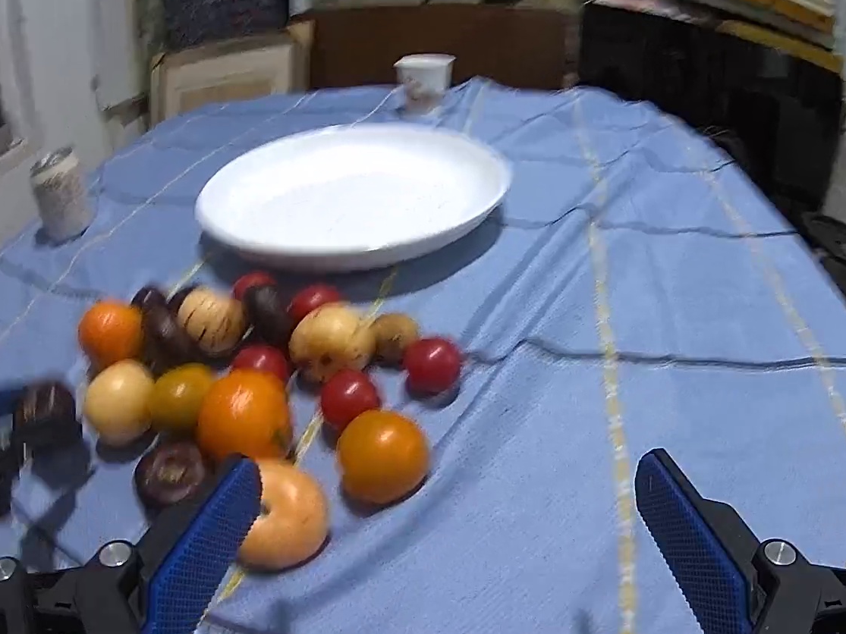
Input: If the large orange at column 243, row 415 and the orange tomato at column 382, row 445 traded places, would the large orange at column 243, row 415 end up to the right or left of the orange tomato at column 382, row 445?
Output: Right.
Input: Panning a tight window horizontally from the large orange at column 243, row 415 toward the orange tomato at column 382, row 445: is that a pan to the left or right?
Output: Right.
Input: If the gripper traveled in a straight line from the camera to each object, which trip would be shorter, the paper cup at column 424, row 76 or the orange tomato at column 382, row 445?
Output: The orange tomato.
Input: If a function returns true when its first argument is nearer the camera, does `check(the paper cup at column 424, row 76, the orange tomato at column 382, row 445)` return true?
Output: No.
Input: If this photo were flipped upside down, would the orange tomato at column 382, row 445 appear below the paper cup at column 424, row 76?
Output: No.
